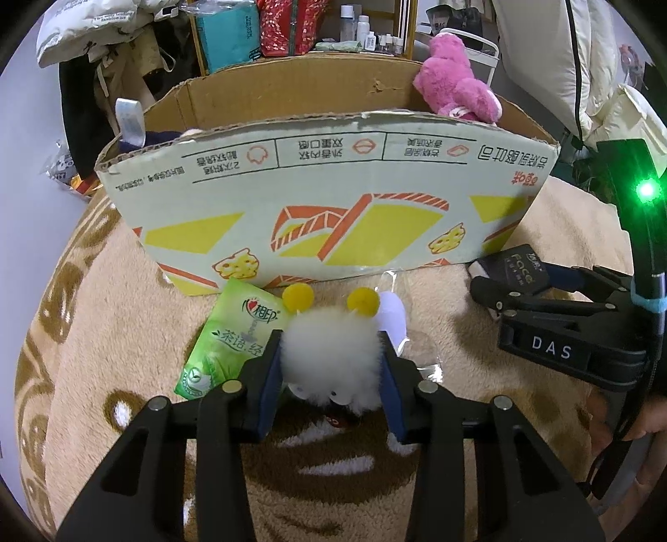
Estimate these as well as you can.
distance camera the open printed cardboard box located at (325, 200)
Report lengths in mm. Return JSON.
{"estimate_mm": 108}
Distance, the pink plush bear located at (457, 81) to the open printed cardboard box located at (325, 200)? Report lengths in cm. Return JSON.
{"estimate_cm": 13.3}
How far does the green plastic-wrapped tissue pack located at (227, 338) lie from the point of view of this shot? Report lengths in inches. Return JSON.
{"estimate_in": 4.6}
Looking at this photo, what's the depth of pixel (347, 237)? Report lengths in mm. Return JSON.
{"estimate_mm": 132}
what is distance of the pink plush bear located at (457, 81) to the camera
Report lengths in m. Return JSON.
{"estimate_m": 0.123}
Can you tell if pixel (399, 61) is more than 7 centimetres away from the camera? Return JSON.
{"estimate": true}
